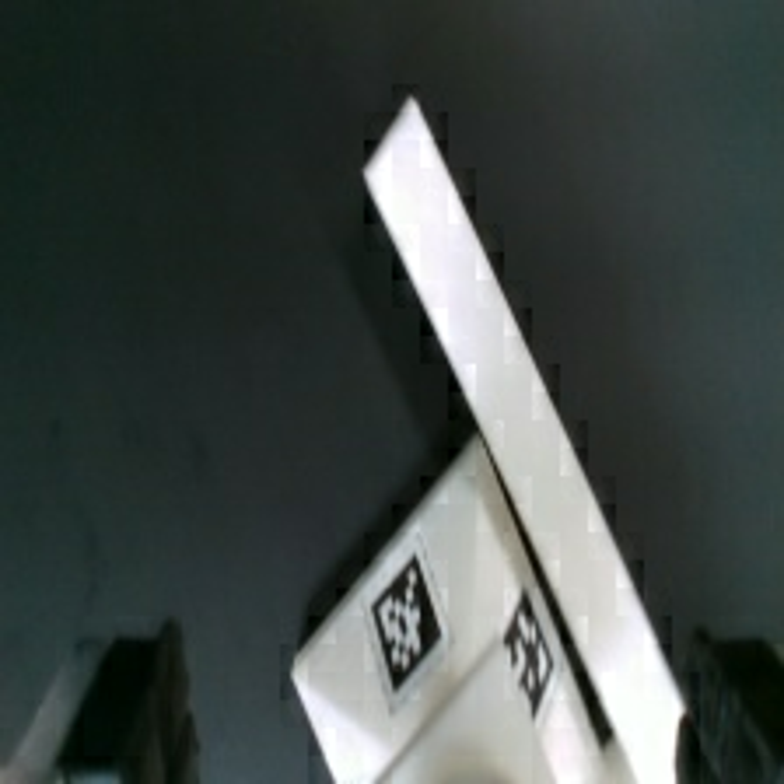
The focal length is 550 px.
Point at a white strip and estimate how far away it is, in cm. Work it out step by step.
Location: (418, 201)
Edge pixels: (500, 459), (560, 432)
Apparent size = √((560 − 500)² + (459 − 432)²) = 66 px
Actual size ≈ 2.0 cm
Depth = focal length × actual size ÷ apparent size = 550 × 2.0 ÷ 66 = 16.7 cm
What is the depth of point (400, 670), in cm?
19.2
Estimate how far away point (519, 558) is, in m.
0.200
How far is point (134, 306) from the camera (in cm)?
20.5
